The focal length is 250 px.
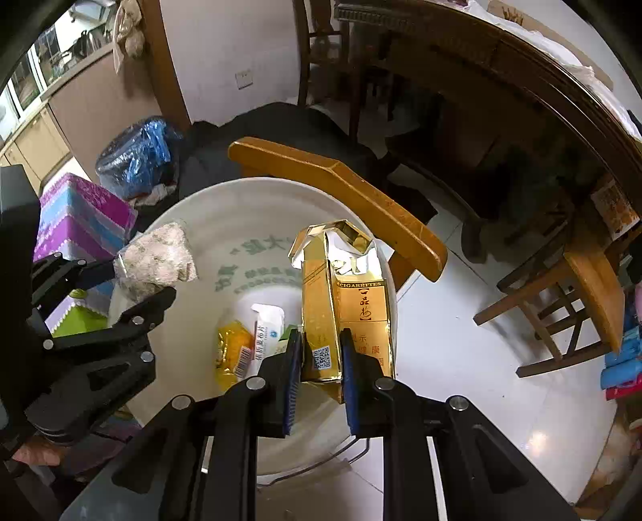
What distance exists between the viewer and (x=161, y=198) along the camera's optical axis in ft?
2.731

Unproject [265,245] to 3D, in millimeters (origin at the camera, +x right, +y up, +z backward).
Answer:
(-71, 36, -310)

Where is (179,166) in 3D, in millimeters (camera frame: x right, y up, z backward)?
(-565, 428, -802)

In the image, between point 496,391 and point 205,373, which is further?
point 496,391

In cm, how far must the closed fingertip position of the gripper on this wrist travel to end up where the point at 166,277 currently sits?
11.3

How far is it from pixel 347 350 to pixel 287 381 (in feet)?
0.101

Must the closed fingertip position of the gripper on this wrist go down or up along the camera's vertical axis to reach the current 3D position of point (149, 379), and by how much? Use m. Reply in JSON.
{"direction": "down", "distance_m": 0.019}

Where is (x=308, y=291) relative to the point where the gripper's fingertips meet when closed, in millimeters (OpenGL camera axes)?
(-8, 27, -3)

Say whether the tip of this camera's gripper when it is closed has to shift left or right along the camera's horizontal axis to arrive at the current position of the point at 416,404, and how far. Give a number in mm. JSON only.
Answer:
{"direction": "right", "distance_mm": 28}

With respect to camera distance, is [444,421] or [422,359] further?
[422,359]

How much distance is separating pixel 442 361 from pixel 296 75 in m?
1.528

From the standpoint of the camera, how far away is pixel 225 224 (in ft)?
0.848

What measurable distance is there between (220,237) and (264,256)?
75mm

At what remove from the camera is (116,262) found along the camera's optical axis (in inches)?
5.49

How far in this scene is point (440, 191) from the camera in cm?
100.0

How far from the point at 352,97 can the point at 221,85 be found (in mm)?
616

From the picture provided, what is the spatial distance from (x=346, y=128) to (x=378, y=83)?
1.164ft

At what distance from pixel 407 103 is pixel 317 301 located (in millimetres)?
1472

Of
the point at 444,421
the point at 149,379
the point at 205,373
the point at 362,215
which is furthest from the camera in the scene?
the point at 205,373

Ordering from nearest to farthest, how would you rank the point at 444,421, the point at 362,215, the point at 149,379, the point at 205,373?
the point at 444,421
the point at 149,379
the point at 362,215
the point at 205,373

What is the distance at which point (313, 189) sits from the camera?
0.686 feet

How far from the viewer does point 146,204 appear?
2.652 ft

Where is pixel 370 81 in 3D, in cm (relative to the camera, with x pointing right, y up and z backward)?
(24.2, 94.4, -91.8)

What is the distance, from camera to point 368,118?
48.43 inches

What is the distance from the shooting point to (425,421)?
6.4cm

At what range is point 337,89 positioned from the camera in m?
1.274

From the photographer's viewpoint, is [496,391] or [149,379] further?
[496,391]
